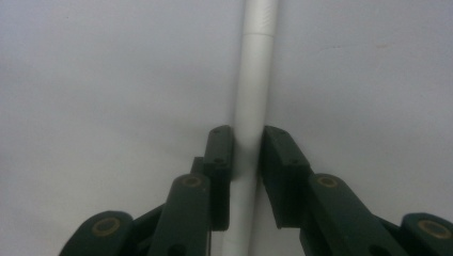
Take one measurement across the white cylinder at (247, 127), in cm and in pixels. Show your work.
Real size: about 1.1 cm
Edge pixels: (234, 126), (262, 129)
Apparent size = sqrt((262 - 234)^2 + (129 - 126)^2) = 28 px
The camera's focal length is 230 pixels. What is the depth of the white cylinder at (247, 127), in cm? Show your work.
Depth = focal length * real size / apparent size = 230 * 1.1 / 28 = 9.0 cm
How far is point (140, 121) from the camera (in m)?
0.11
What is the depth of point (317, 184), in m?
0.07
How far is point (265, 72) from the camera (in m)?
0.10
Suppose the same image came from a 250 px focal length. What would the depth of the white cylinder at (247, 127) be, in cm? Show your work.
Depth = focal length * real size / apparent size = 250 * 1.1 / 28 = 9.8 cm
